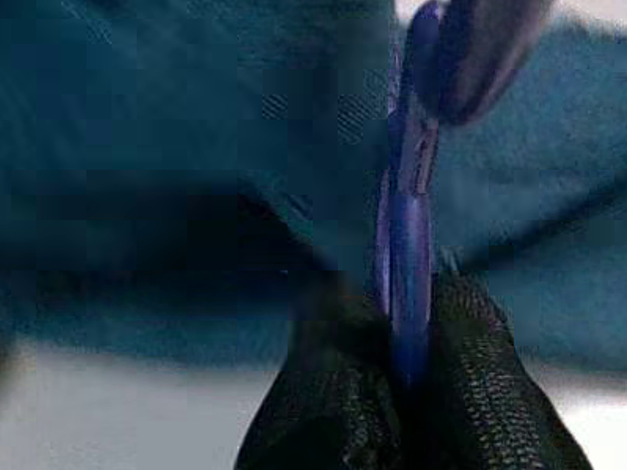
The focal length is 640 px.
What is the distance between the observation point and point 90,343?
207 mm

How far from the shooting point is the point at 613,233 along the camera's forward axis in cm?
24.9

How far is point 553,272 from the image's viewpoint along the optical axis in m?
0.236

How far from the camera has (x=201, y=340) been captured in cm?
20.5

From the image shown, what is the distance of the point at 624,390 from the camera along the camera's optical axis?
20.0 centimetres

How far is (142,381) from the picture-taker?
0.198 meters

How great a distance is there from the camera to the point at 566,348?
21.3cm

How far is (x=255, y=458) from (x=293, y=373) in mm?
10

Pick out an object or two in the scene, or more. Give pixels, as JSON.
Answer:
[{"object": "blue hanger", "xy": [420, 151]}]

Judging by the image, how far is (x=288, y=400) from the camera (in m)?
0.065

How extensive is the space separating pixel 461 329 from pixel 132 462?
0.140 metres

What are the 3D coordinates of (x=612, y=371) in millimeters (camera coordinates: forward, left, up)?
(206, -98, -45)

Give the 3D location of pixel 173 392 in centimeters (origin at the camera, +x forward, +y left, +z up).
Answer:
(19.5, 4.2, -4.8)

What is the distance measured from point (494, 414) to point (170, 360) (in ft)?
0.512

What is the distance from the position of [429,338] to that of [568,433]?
1.7 centimetres
